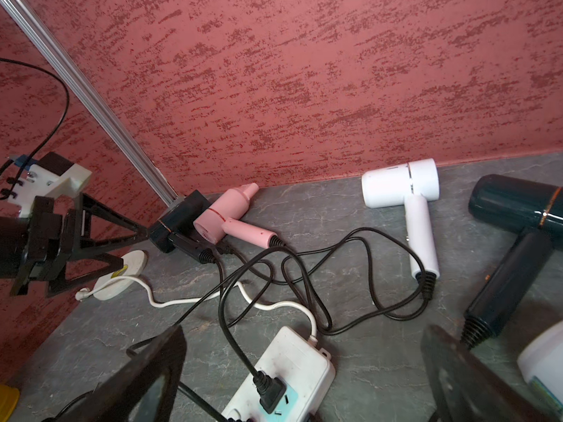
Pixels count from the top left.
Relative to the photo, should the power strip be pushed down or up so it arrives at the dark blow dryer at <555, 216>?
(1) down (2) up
(2) up
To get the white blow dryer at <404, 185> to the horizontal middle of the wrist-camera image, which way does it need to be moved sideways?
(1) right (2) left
(2) left
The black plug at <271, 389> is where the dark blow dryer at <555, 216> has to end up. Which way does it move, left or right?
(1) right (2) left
(2) left
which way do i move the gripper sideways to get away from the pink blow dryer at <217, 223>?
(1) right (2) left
(1) right
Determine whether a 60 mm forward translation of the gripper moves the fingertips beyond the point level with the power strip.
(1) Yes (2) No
(2) No
